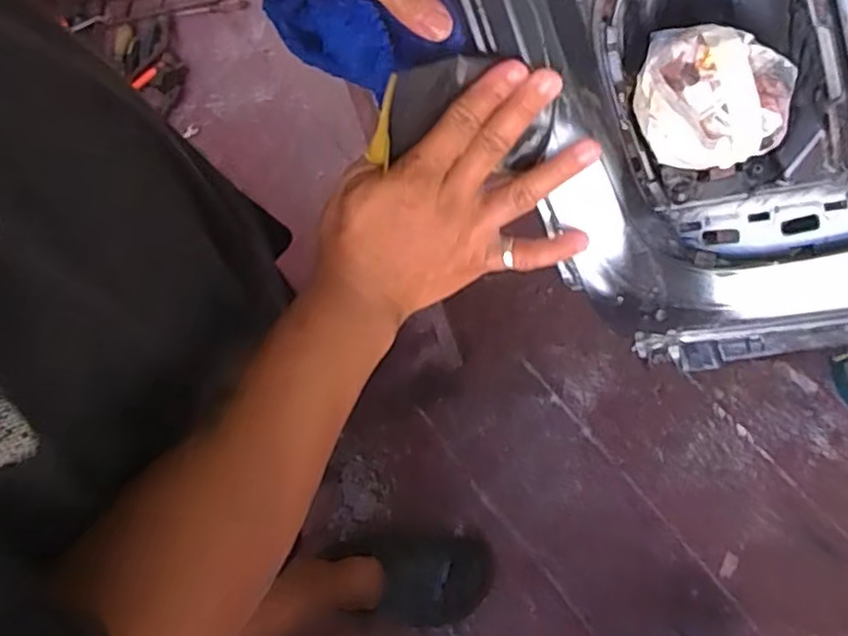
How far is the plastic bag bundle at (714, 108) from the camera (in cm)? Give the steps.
Edge pixels: (632, 96), (793, 96)
True size ≈ 9.9 cm
Size in pixels = 793 − 632 = 161 px
Focal length ≈ 690 px
Distance = focal length × true size / size in pixels = 690 × 9.9 / 161 = 42.4 cm
